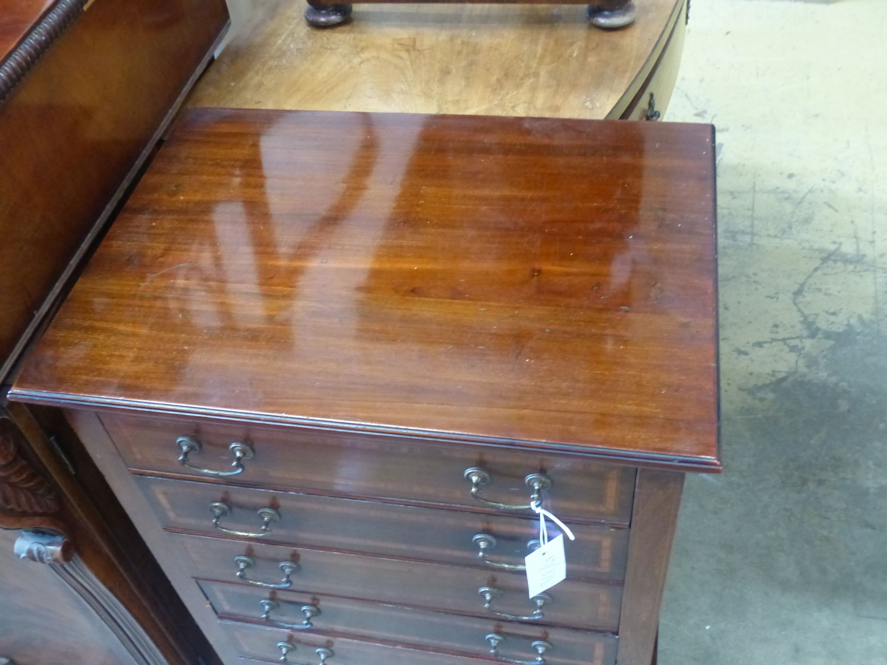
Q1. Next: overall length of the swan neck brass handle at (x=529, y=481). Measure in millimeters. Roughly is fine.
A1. About 73 mm

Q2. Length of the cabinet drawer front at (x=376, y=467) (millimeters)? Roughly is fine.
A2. About 469 mm

